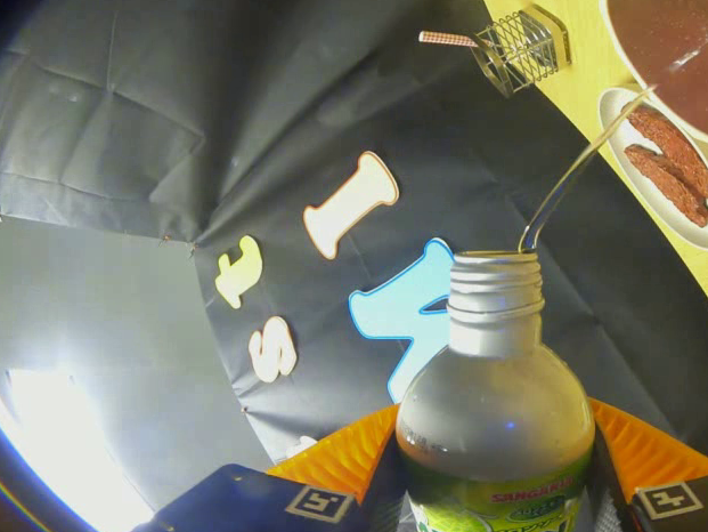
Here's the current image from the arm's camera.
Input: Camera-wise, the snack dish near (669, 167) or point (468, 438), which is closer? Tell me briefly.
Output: Checking the snack dish near (669, 167) against point (468, 438), the one with less depth is point (468, 438).
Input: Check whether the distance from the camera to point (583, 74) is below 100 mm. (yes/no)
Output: No
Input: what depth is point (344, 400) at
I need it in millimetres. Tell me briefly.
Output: Point (344, 400) has a depth from the camera of 807 mm.
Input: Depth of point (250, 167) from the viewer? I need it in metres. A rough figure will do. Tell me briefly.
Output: From where the picture was taken, point (250, 167) is about 1.05 m away.
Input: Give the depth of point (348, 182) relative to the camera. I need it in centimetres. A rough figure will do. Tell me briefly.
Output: In camera coordinates, point (348, 182) has a depth of 87 cm.
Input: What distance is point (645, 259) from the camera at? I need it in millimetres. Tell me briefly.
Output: The depth of point (645, 259) is 436 mm.
